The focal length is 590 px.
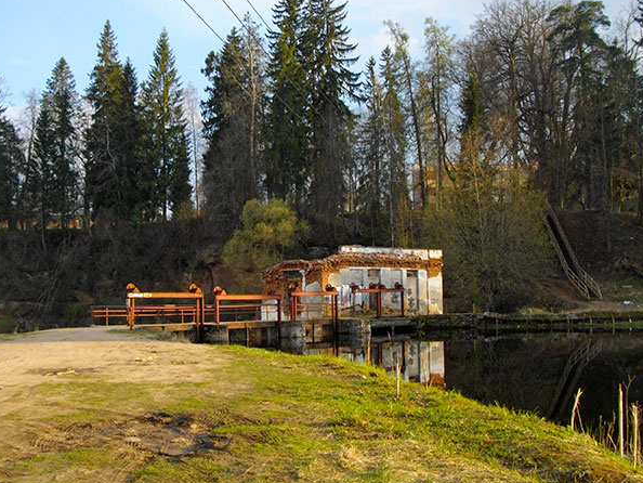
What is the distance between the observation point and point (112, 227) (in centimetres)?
4843

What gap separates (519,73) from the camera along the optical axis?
149 feet

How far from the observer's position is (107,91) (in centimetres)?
4942

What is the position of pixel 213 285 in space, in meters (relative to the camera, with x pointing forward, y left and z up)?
(42.76, 7.93, -3.22)

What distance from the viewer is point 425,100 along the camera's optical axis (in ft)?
145

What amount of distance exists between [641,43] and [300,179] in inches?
1026

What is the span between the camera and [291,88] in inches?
1801

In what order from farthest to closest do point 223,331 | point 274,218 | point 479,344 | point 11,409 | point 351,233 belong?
1. point 351,233
2. point 274,218
3. point 479,344
4. point 223,331
5. point 11,409

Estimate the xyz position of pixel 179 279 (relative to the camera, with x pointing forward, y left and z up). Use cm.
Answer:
(4579, 1125, -303)

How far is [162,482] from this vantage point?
16.2 ft

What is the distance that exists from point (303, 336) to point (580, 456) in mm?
17167

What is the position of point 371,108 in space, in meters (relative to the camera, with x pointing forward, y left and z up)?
(42.35, -3.55, 9.48)

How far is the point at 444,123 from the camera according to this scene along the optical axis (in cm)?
4482

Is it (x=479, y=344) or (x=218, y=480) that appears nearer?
(x=218, y=480)

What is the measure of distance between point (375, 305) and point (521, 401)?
59.7 ft

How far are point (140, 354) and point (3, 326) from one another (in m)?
32.4

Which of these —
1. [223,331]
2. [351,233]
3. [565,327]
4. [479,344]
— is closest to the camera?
[223,331]

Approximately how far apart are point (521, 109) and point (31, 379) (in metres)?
42.6

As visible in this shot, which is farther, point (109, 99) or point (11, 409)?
point (109, 99)

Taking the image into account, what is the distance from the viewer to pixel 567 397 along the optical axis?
46.6 ft

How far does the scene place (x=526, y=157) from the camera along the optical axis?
149 feet

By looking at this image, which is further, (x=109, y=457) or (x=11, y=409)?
(x=11, y=409)

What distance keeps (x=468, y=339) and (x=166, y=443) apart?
22990 millimetres
